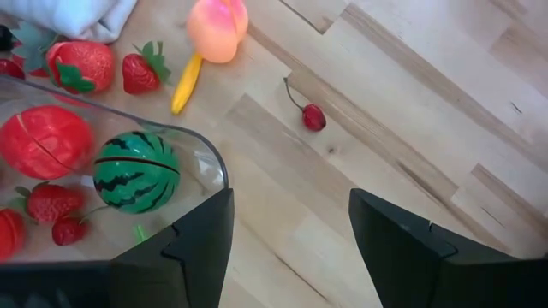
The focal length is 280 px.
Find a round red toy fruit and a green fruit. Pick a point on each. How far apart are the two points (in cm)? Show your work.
Round red toy fruit: pixel (46, 135), depth ≈ 19.6 cm
Green fruit: pixel (135, 179), depth ≈ 19.0 cm
Difference in the image plane ≈ 7.4 cm
Depth difference = 19.6 − 19.0 = 0.6 cm
Straight-line distance = √(difference in the image plane² + depth difference²) = √(7.4² + 0.6²) = 7.4 cm
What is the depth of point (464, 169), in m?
0.25
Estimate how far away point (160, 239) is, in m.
0.07
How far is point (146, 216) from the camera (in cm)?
24.8
